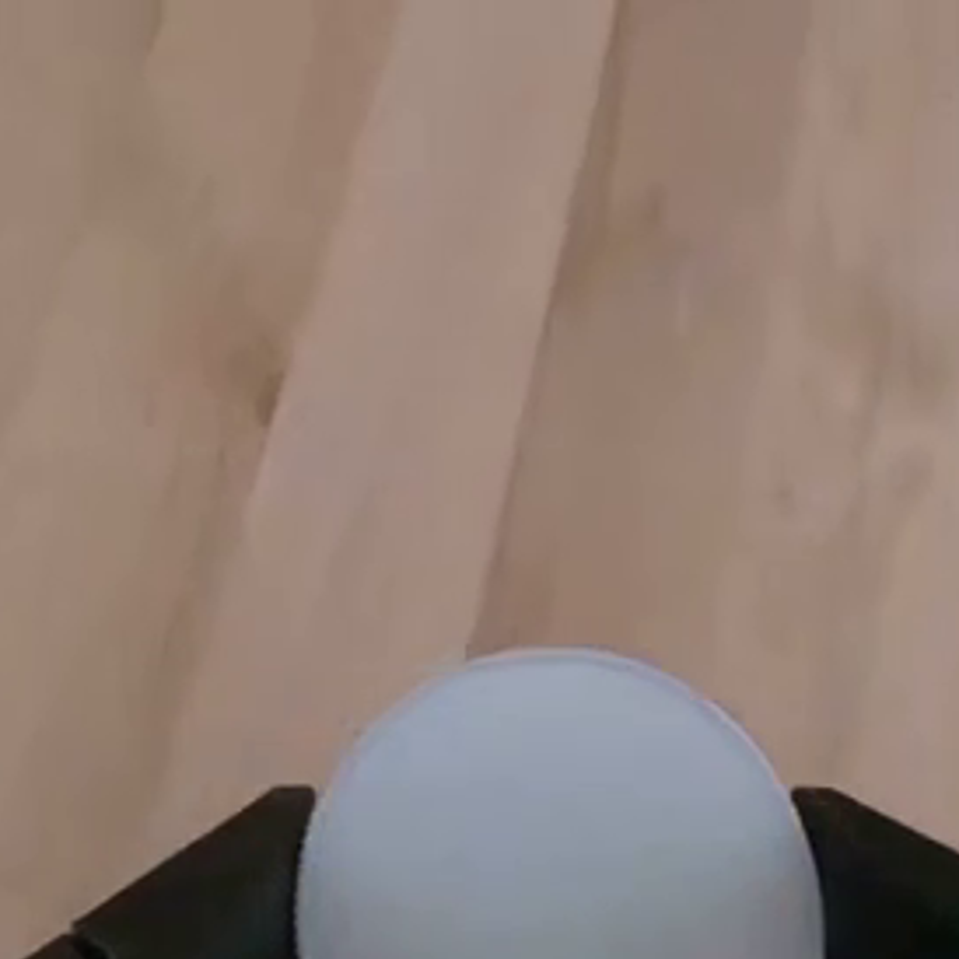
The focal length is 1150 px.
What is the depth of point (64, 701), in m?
0.193
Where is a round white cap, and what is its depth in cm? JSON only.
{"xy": [554, 897], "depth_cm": 9.3}
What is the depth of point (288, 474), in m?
0.211
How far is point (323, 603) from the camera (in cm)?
20.4
